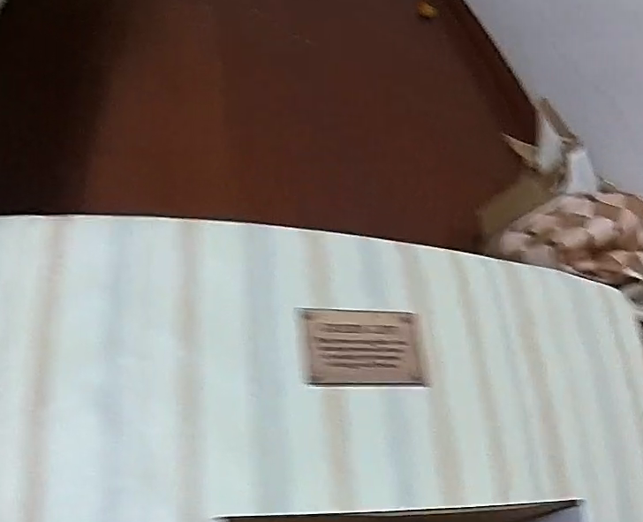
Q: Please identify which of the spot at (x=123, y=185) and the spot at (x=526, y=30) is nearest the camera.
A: The spot at (x=123, y=185).
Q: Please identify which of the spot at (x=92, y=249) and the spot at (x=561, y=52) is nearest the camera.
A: The spot at (x=92, y=249).
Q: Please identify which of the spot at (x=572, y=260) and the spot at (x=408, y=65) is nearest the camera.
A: The spot at (x=572, y=260).
